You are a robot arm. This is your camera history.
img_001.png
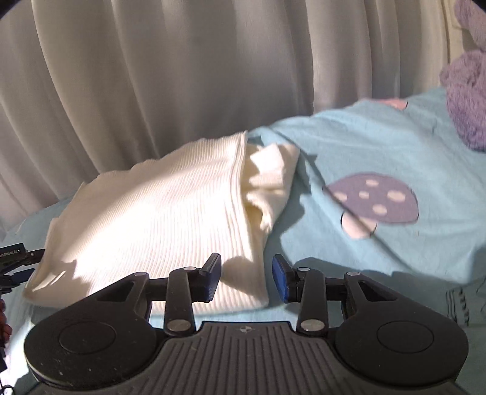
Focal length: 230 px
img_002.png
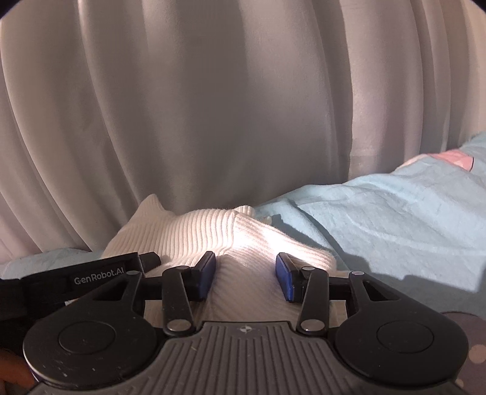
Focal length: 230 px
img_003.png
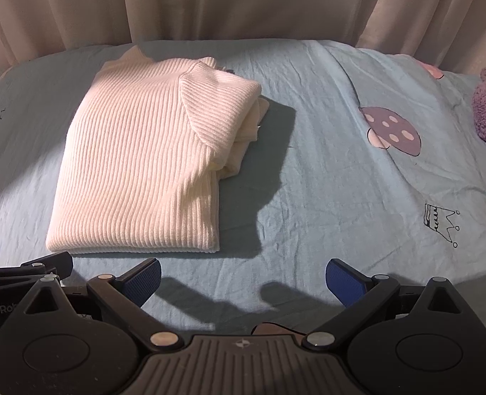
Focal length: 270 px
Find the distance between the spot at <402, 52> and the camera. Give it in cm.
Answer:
Around 47.0 centimetres.
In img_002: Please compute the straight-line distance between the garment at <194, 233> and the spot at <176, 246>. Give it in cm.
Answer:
roughly 1.9 centimetres
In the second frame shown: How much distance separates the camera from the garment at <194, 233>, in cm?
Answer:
I'd say 17.5 centimetres.
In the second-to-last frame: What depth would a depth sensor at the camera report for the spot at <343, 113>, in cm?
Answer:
The depth is 30.0 centimetres.
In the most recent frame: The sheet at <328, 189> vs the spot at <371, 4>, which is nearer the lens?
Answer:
It looks like the sheet at <328, 189> is nearer.
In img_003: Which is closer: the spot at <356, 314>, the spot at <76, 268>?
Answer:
The spot at <356, 314> is nearer the lens.
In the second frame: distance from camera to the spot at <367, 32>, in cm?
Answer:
Roughly 21.2 centimetres from the viewpoint.
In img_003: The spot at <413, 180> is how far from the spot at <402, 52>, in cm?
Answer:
Close to 42.0 centimetres.
